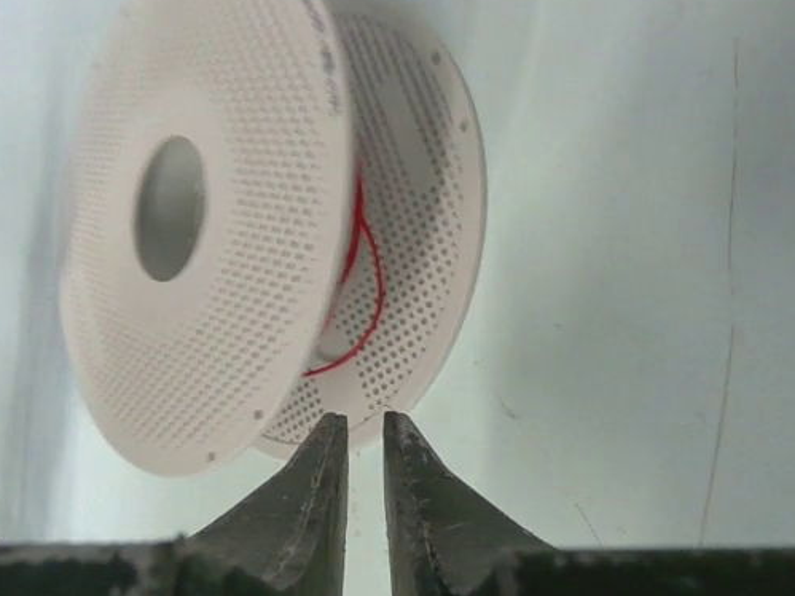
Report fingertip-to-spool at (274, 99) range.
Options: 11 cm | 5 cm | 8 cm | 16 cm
11 cm

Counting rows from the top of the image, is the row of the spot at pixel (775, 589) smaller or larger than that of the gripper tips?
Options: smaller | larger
larger

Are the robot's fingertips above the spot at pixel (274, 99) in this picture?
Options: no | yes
no

